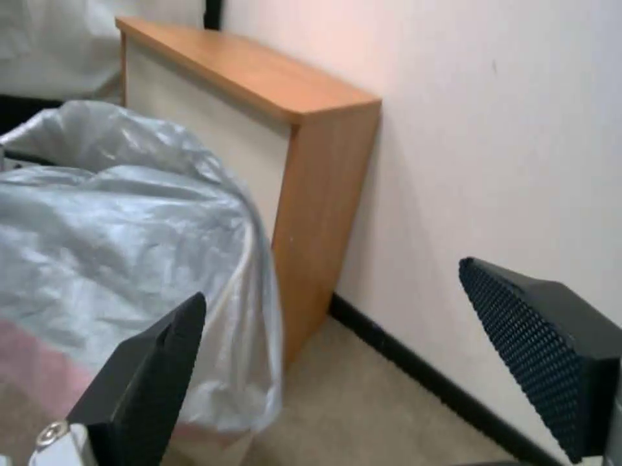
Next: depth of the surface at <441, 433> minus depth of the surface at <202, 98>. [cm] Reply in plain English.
23.3 cm, approximately.
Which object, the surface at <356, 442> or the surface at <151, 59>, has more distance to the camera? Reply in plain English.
It's the surface at <356, 442>.
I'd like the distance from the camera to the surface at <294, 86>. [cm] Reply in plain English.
Estimated at 51.9 cm.
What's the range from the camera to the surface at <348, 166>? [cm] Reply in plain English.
Roughly 63.1 cm.
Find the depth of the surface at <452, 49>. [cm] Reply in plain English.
I'd say 58.8 cm.
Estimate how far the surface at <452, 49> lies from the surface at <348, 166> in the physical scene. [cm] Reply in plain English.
Roughly 25.1 cm.
